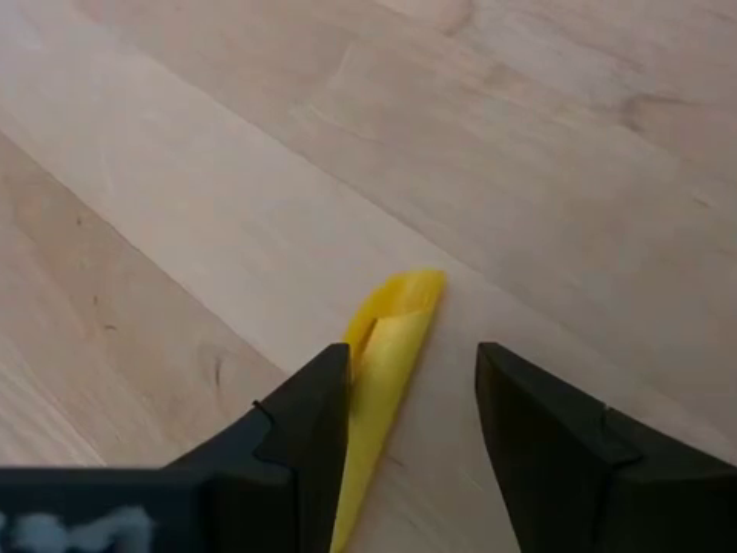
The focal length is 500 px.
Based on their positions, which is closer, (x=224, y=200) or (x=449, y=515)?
(x=449, y=515)

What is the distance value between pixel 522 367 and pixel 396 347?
28 mm

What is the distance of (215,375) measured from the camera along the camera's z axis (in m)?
0.120

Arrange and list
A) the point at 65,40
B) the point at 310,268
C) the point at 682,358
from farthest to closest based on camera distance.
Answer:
the point at 65,40
the point at 310,268
the point at 682,358

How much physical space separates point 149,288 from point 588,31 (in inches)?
4.96

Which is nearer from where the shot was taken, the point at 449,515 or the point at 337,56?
the point at 449,515

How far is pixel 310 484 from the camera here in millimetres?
66

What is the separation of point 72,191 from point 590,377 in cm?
14.3

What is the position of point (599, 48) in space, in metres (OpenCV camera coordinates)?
(0.054, -0.053, 0.115)

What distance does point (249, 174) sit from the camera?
128 millimetres

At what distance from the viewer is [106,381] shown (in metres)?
0.126

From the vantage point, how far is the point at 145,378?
0.124 metres

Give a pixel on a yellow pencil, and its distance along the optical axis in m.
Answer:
[384, 361], 0.107 m

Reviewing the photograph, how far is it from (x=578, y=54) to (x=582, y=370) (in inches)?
2.89

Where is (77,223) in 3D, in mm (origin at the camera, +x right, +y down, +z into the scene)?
(-82, -15, 137)

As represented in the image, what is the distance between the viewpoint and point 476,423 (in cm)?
10.6

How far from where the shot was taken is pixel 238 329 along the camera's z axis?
0.397ft

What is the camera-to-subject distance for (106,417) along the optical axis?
0.407 feet
